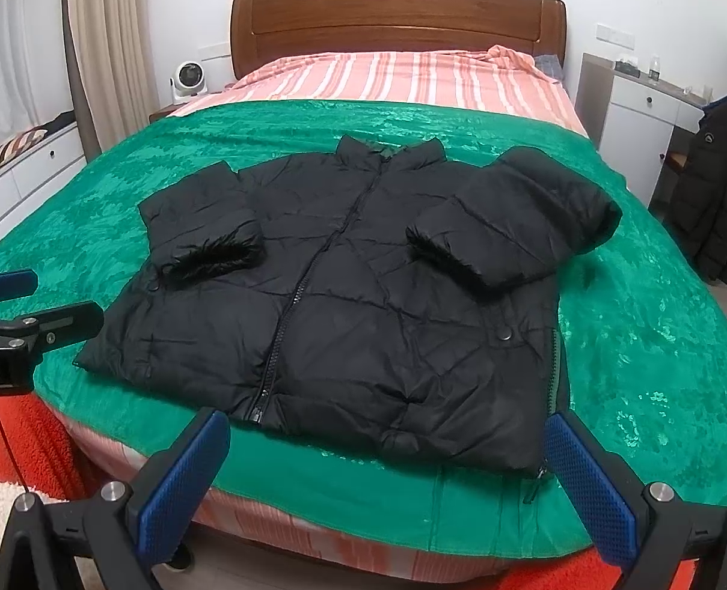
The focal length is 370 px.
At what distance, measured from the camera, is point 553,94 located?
52.90 inches

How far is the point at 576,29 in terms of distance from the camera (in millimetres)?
1418

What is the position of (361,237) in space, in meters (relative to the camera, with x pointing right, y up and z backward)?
(-0.003, 0.074, -0.466)

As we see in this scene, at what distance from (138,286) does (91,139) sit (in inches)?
82.52

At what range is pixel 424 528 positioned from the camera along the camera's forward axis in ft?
0.871

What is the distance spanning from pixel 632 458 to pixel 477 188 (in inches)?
14.96

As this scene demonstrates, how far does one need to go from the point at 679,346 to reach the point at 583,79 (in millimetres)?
1977

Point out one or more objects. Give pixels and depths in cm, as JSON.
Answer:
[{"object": "wooden headboard", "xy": [398, 26], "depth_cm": 156.8}, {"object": "bed", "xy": [320, 528], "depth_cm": 28.4}]

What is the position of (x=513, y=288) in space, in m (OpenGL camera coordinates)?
(0.162, 0.008, -0.377)

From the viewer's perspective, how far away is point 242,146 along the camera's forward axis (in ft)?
2.684

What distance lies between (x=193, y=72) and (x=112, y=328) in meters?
2.243

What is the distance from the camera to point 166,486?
7.1 centimetres

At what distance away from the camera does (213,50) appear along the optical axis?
187.6 centimetres

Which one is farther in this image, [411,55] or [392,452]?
[411,55]

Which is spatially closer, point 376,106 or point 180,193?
point 180,193

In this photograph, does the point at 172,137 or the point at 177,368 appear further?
the point at 172,137

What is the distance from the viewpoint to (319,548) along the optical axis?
1.058ft

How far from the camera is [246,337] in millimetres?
349
